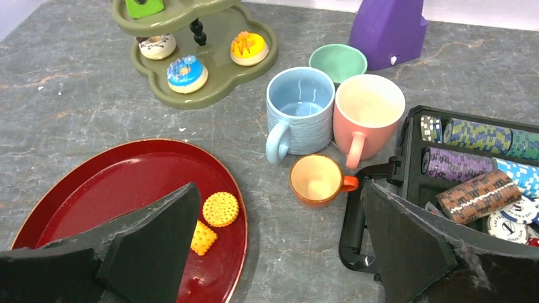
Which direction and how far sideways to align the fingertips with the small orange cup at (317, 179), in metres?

Right: 0.043 metres.

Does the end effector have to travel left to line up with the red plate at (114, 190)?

Yes.

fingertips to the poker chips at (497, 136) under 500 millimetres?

Yes.

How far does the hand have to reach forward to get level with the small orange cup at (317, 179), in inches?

4.7 inches.

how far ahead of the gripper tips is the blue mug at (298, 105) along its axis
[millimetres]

262 millimetres.

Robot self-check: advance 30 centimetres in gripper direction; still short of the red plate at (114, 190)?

No.

